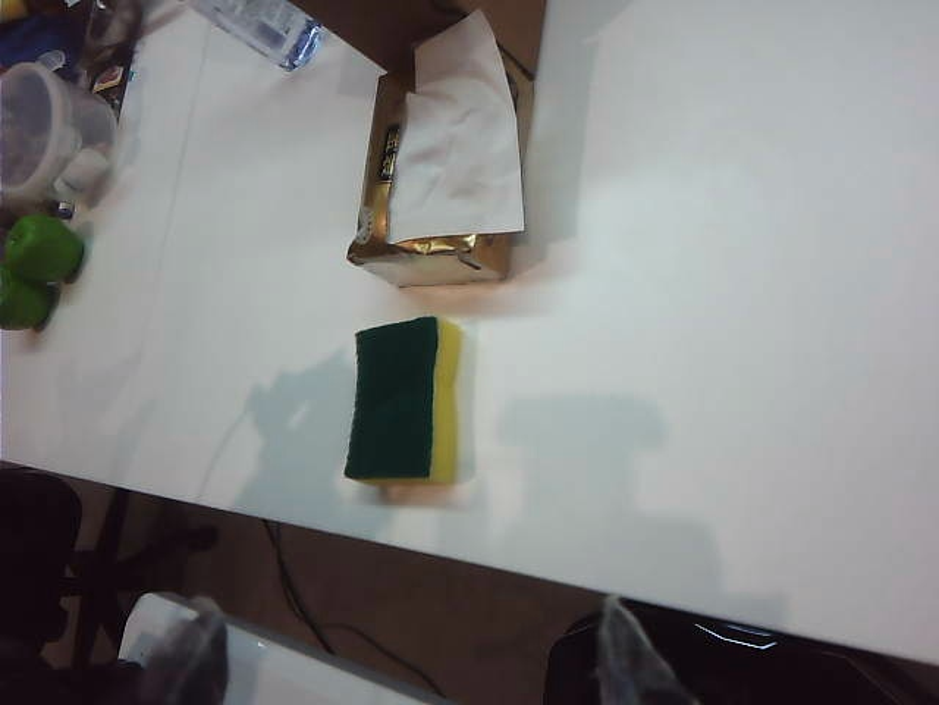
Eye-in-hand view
<question>Is the sponge right or left of the gripper's fingertips from this viewpoint? Format: JSON</question>
<answer>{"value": "left"}</answer>
<question>Is the tissue pack beyond a 10 centimeters straight-line reach from the fingertips of the gripper? Format: JSON</question>
<answer>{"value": true}</answer>
<question>When the sponge is moved to the tissue pack, is the motion up or down in the image? Format: JSON</question>
<answer>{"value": "up"}</answer>
